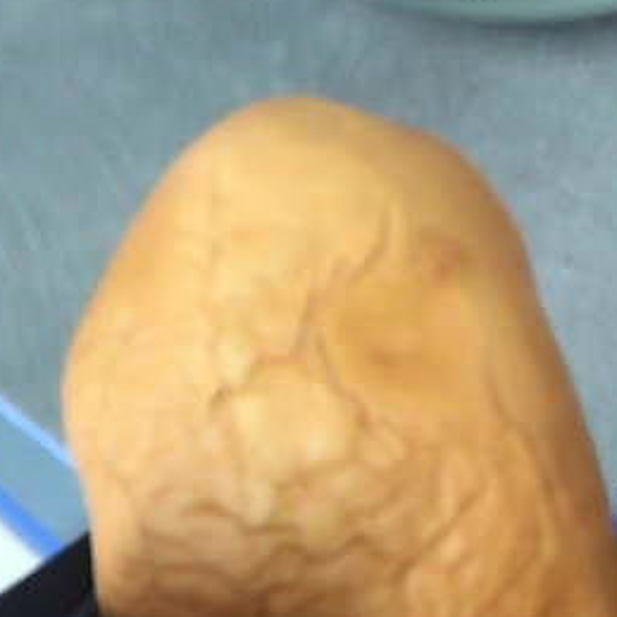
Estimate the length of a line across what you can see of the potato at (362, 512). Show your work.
Actual size ≈ 4.8 cm
Edges: (98, 598), (590, 439)
Apparent size = √((590 − 98)² + (598 − 439)²) = 517 px
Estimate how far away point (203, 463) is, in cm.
9.0
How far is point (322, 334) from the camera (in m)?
0.094
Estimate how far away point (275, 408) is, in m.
0.090
